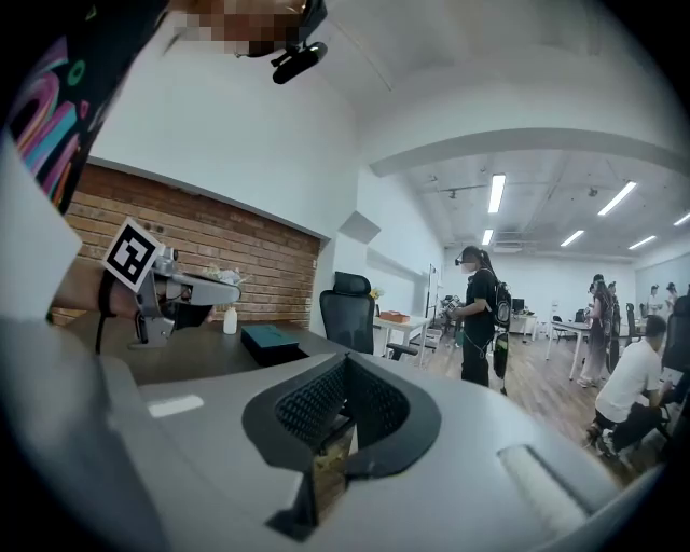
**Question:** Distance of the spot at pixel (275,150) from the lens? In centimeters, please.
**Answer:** 83.4 centimeters.

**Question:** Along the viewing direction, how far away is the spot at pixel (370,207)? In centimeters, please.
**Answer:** 130.2 centimeters.

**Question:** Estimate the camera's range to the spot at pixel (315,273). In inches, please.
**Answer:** 51.9 inches.

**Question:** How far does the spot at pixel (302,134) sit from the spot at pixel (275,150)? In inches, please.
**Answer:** 12.3 inches.

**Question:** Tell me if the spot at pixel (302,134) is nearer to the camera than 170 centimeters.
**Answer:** Yes.

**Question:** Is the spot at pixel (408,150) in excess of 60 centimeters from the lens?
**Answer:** Yes.

